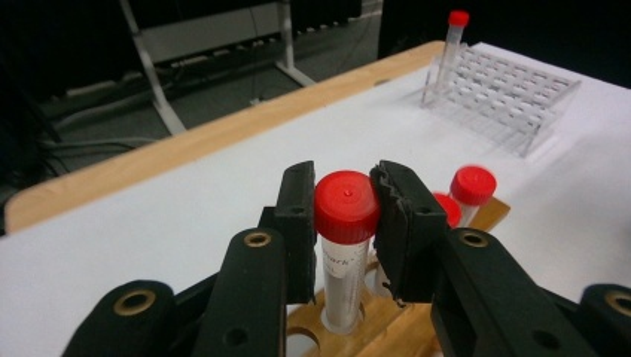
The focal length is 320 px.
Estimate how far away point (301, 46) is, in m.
2.230
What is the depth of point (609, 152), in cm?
38.7
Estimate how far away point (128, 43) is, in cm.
178.2
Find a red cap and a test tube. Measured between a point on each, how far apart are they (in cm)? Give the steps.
Red cap: at (473, 183), depth ~ 16.5 cm
Test tube: at (347, 204), depth ~ 8.5 cm
Gap across the image ~ 7.3 cm
Depth gap = 16.5 - 8.5 = 8.0 cm
Straight-line distance = sqrt(gap across the image**2 + depth gap**2) = sqrt(7.3**2 + 8.0**2) = 10.8 cm
